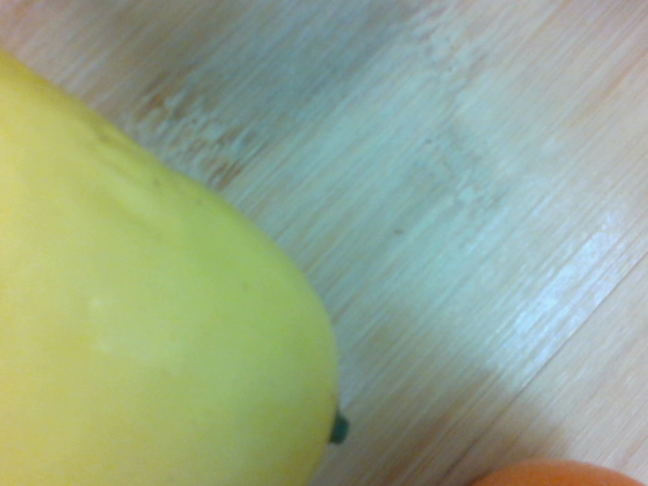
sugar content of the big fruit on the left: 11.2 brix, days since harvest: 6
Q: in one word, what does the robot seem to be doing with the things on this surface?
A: picking
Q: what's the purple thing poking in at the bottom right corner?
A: the thing at the bottom right is actually orange, not purple, and only its rounded top edge is showing.
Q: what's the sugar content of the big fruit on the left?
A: its sugar content is 11.2 brix.
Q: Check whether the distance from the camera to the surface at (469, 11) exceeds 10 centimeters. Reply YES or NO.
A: YES.
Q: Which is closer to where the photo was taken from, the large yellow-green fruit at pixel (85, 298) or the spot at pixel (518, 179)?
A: The large yellow-green fruit.
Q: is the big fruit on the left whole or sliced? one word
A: whole
